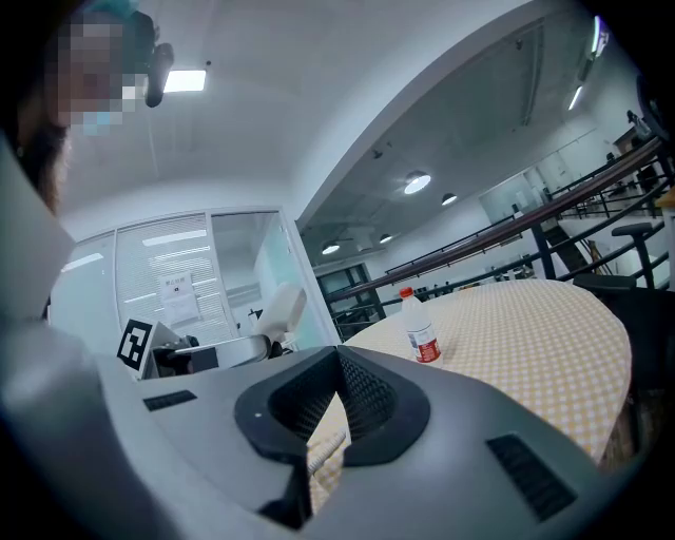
Prompt: What's the camera's distance to the bottle at [421, 330]?
Options: 0.3 m | 0.5 m
Response: 0.3 m

Prompt: Estimate the distance between the camera and the spot at pixel [432, 225].
Options: 0.5 m | 1.1 m | 5.4 m | 2.5 m
Response: 5.4 m

Prompt: Is the spot at pixel [477, 319] farther from the camera than the spot at pixel [383, 166], or is it the other way around?
Options: the spot at pixel [477, 319] | the spot at pixel [383, 166]
Response: the spot at pixel [383, 166]

Prompt: Measure how far the spot at pixel [473, 294] and the bottle at [421, 330] are from each other.
Options: 1.2 m | 0.5 m
Response: 0.5 m

